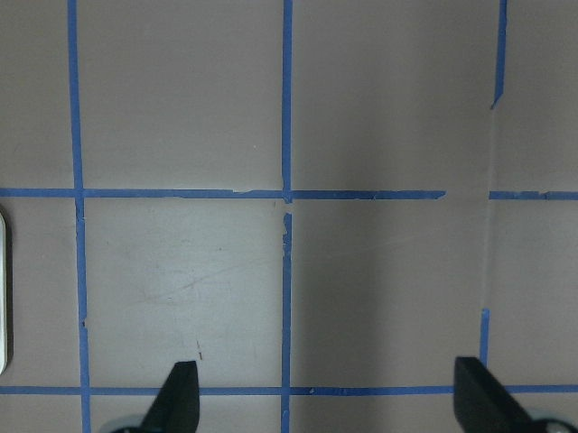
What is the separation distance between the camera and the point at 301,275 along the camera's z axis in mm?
493

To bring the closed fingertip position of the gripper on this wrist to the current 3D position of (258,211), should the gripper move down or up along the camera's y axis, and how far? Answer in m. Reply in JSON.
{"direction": "up", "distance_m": 0.065}

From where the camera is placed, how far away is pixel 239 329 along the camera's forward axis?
1.632 ft

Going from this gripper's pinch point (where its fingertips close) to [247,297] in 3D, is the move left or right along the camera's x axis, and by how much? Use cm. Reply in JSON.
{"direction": "left", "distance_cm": 6.5}

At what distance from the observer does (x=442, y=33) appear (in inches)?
18.51

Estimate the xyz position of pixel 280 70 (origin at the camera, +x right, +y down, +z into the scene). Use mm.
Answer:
(-12, -166, 470)

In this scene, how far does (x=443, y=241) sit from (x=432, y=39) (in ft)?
0.757

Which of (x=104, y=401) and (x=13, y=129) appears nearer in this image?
(x=13, y=129)

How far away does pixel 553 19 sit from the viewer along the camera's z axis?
1.545ft

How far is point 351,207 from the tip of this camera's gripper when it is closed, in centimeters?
33.9

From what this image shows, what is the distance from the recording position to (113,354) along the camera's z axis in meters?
0.497

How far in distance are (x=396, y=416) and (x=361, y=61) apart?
16.67 inches

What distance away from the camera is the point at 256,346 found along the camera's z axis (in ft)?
1.640

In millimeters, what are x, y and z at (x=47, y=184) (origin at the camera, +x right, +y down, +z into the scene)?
(-278, -39, 477)

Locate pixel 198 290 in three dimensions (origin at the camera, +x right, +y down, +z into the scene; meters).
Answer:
(-0.110, 0.086, 0.492)

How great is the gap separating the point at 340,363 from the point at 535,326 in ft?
0.786

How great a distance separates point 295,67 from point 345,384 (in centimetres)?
37.8

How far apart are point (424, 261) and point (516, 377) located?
18.6 cm

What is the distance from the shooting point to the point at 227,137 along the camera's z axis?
1.563ft

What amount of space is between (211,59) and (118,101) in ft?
0.377

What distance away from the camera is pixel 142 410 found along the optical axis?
0.505 metres

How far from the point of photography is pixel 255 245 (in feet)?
1.603

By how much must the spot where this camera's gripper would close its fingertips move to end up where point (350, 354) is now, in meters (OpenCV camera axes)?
(0.059, 0.106, 0.342)
